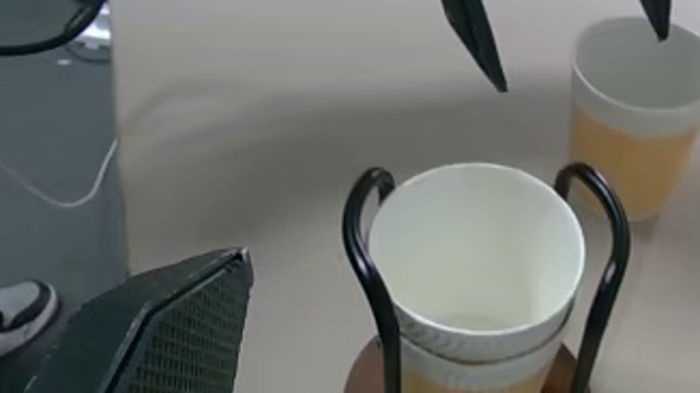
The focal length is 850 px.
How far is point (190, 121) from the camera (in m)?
0.469
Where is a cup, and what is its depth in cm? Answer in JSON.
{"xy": [630, 110], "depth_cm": 37.7}
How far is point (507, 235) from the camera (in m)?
0.303
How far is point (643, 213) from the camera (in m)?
0.434
